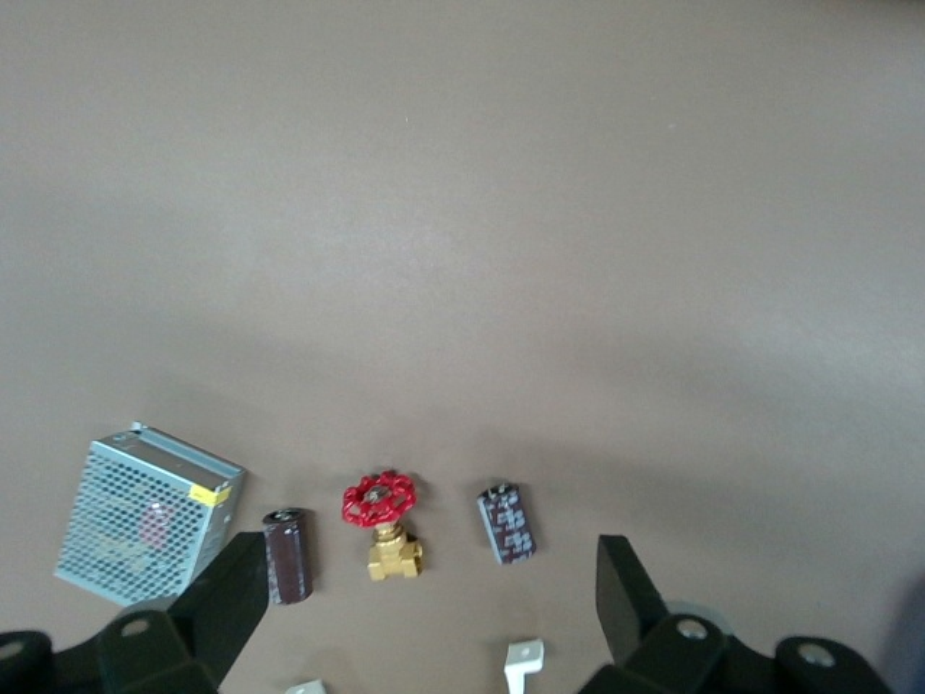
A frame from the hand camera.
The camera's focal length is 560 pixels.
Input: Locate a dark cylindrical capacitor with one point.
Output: (288, 554)
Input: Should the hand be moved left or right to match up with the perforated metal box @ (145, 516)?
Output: left
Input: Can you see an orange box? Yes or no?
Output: no
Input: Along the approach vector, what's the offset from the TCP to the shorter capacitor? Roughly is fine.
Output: 0.20 m
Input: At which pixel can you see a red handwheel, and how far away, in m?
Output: (385, 515), 0.36 m
